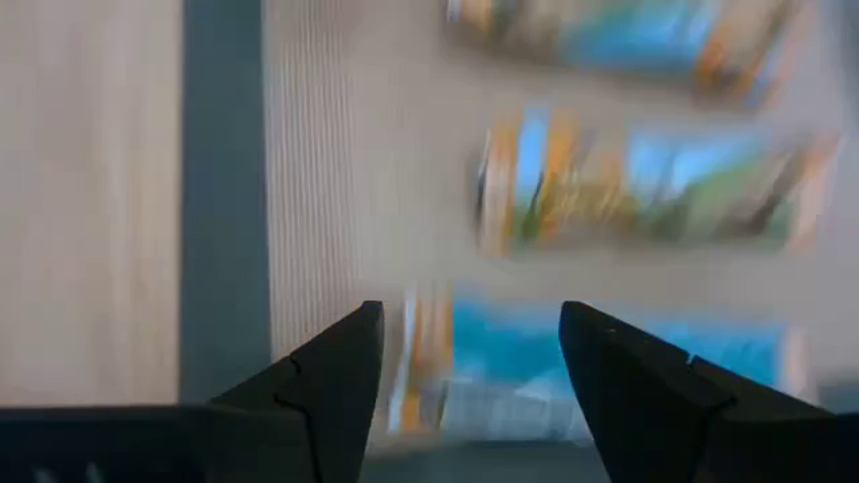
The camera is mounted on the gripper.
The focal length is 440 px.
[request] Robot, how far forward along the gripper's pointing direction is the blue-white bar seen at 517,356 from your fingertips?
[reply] 1.9 centimetres
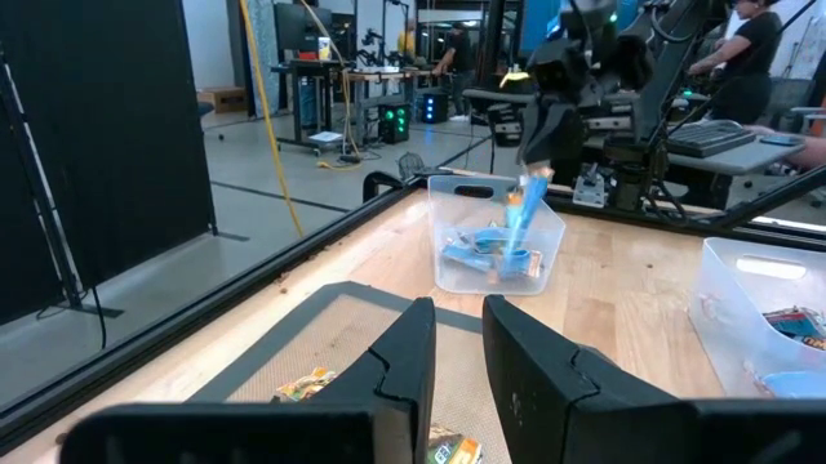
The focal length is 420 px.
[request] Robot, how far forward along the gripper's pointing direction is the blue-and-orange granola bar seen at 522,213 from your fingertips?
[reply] 35.0 centimetres
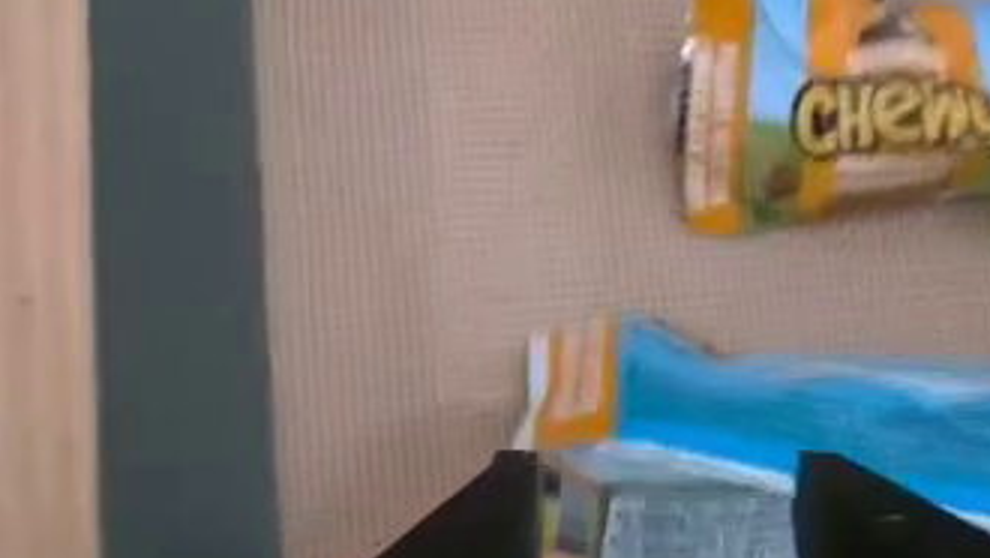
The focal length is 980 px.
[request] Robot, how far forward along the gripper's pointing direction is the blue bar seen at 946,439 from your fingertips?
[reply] 3.5 centimetres
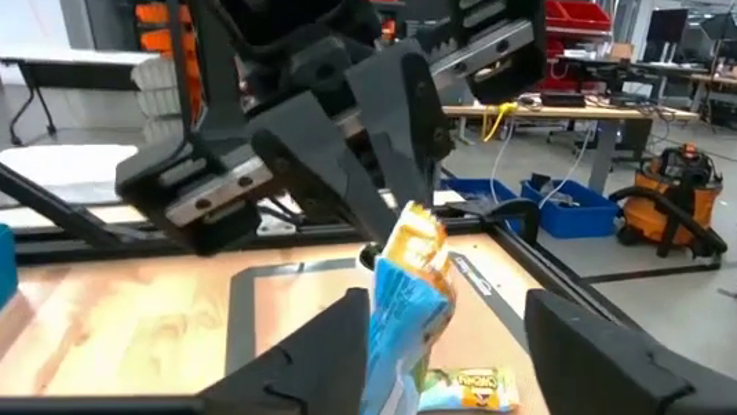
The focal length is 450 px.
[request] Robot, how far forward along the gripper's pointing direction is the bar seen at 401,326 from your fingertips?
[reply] 0.9 centimetres
